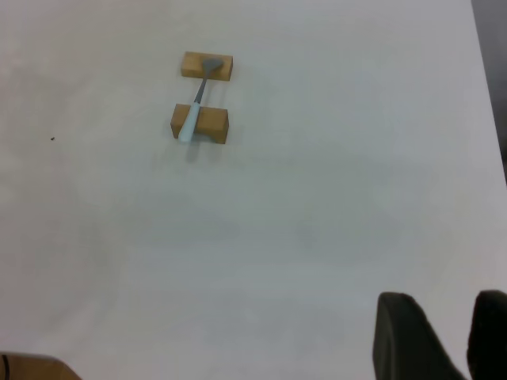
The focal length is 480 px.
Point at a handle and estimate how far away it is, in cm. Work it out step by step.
Pixel: (185, 134)
Opposite edges: (183, 142), (196, 102)
Apparent size = √((196 - 183)² + (142 - 102)²) = 42 px
Physical size ≈ 4.9 cm
Depth = focal length · physical size / apparent size = 480 · 4.9 / 42 = 56.0 cm
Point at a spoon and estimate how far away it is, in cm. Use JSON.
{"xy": [211, 63], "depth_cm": 61.1}
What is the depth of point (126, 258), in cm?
49.9
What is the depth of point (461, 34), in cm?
64.9
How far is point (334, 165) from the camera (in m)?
0.552
